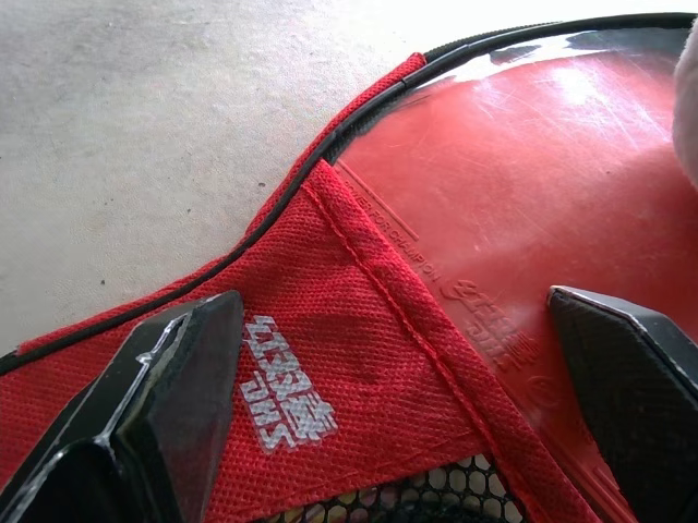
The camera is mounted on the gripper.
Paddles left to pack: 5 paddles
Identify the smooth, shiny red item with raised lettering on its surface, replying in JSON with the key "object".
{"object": "table tennis paddle"}

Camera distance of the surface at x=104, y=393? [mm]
I'd say 61 millimetres.

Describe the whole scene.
A red fabric case with black piping lies on a pale grey surface, with a glossy red table tennis paddle showing beside the fabric. A white logo is printed on the cloth, and black mesh is visible at the bottom. Two dark gripper fingers reach in from the lower left and the right.

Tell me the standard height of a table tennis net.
A standard table tennis net is 15.25 cm high.

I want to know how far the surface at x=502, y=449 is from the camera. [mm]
That's 84 millimetres.

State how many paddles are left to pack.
5 paddles

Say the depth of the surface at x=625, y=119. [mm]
The camera is 131 millimetres from the surface at x=625, y=119.

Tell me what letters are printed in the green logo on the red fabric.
The logo is white; it reads DHS.

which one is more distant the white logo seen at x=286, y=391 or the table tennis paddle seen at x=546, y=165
The table tennis paddle, I'd say.

